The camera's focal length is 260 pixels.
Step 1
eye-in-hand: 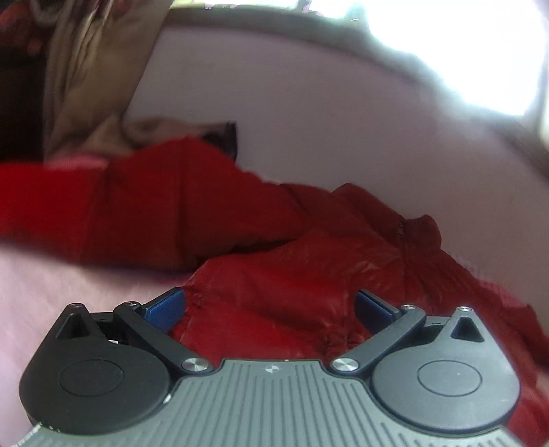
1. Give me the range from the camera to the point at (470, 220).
The point at (470, 220) is at a depth of 61.2 cm.
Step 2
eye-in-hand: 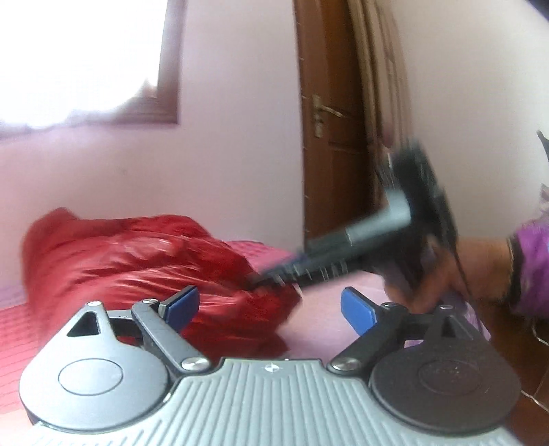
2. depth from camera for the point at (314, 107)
Measured from the camera, the point at (314, 107) is 88.9 cm away.
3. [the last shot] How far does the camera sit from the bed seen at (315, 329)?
The depth of the bed seen at (315, 329) is 32.4 cm.
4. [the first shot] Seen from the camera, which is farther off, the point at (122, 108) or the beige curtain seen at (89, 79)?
Comparing the point at (122, 108) with the beige curtain seen at (89, 79), the object at greater depth is the point at (122, 108).
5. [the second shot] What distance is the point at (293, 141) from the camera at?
The point at (293, 141) lies at roughly 83.4 cm from the camera.
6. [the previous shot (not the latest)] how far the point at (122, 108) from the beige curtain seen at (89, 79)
The 3D distance between the point at (122, 108) and the beige curtain seen at (89, 79) comes to 14.2 cm.
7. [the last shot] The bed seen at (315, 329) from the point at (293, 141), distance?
A straight line from the bed seen at (315, 329) to the point at (293, 141) would be 67.0 cm long.
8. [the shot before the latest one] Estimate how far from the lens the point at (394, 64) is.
The point at (394, 64) appears at a camera distance of 47.9 cm.
